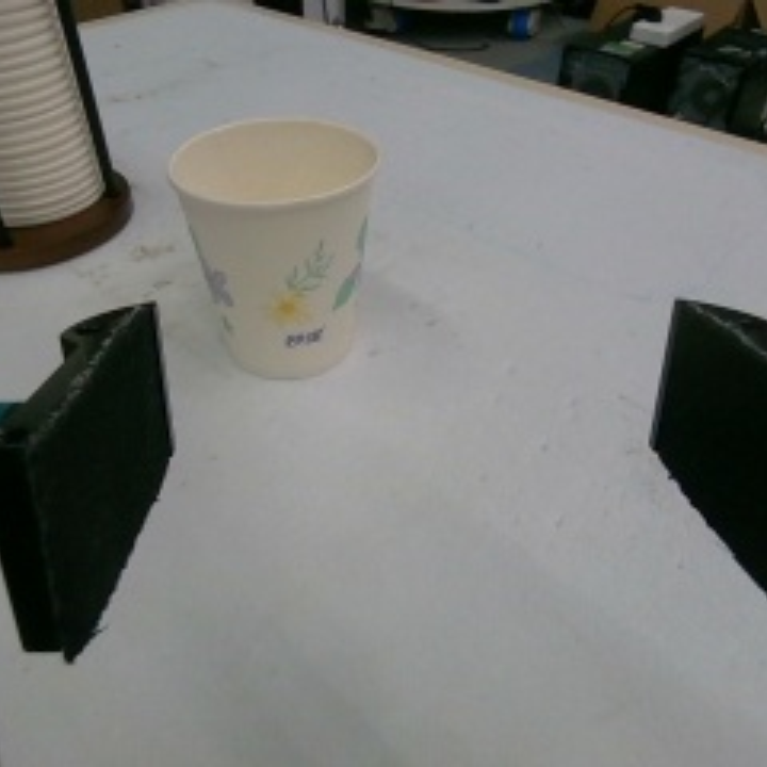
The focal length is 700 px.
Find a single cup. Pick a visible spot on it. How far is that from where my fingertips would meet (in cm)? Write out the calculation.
Where the fingertips would meet: pixel (412, 423), depth: about 11.2 cm
Single cup: pixel (273, 241), depth: about 22.8 cm
Forward = object depth - fingertip depth = 22.8 - 11.2 = 11.6 cm
Right of the fingertips: about -3.6 cm
Down from the fingertips: about -5.3 cm
Total distance = sqrt(forward^2 + right^2 + down^2) = sqrt(11.6^2 + (-3.6)^2 + (-5.3)^2) = 13.3 cm
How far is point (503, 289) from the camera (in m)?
0.323
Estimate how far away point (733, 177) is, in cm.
40.8
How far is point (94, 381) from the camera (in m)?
0.083
